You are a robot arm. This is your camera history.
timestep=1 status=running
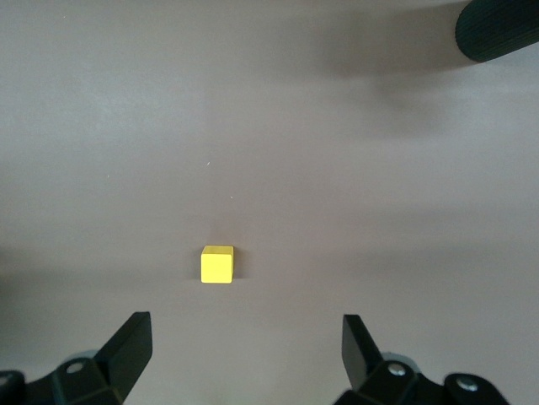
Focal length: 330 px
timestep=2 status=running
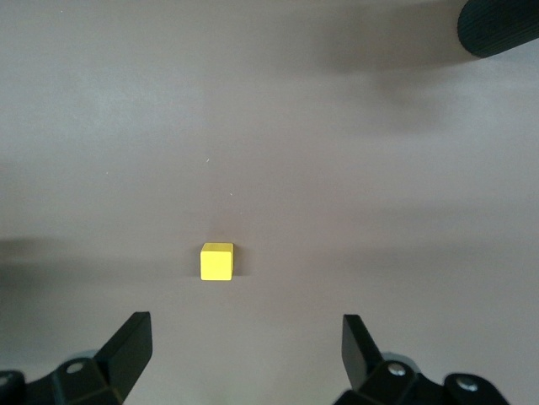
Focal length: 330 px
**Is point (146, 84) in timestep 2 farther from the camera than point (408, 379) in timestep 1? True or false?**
true

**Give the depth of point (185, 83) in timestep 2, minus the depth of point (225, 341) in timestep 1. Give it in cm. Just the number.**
-8.9

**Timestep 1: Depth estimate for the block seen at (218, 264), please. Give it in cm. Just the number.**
52.8

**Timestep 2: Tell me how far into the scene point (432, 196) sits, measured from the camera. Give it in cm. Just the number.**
55.2

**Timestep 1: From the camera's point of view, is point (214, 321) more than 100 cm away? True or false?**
false

